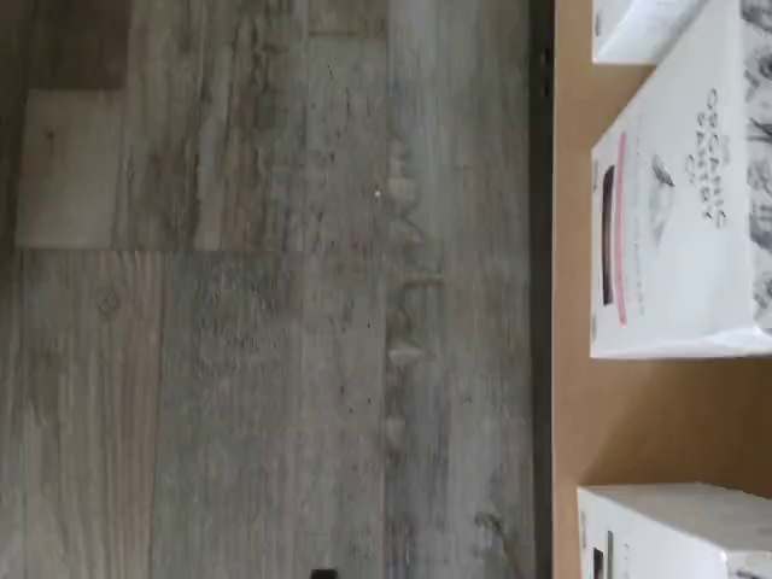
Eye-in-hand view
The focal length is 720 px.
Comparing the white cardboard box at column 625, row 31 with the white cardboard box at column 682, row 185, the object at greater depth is the white cardboard box at column 625, row 31.
